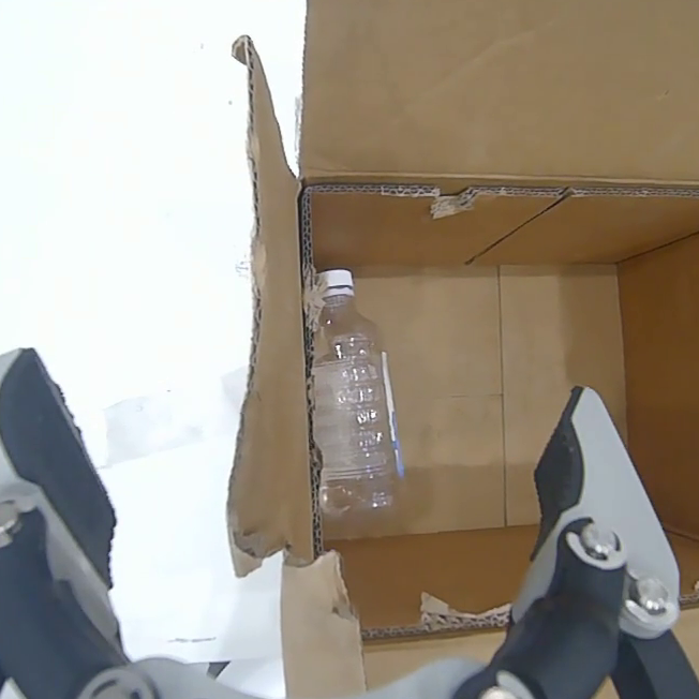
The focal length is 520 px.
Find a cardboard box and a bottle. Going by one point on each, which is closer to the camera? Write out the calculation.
Cardboard box: at (565, 120), depth ≈ 24.5 cm
Bottle: at (355, 415), depth ≈ 37.3 cm
Depths: 24.5 < 37.3
Answer: cardboard box
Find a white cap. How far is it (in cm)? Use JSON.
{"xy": [336, 281], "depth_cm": 37.7}
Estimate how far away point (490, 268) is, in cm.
43.2
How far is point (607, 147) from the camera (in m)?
0.258
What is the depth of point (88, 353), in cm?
40.2
